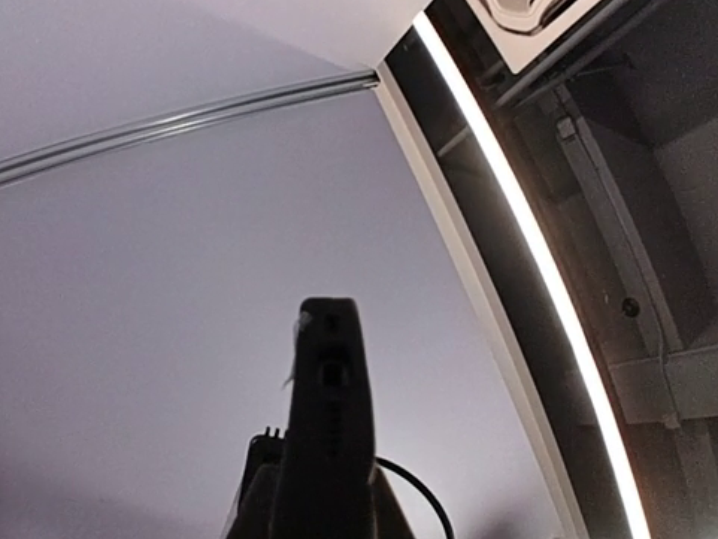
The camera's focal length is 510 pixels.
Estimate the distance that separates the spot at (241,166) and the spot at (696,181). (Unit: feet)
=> 7.8
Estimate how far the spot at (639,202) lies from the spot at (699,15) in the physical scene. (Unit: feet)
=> 3.2
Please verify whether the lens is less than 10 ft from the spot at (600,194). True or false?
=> True
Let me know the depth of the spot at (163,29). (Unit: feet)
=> 1.9
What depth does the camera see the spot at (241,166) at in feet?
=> 2.8
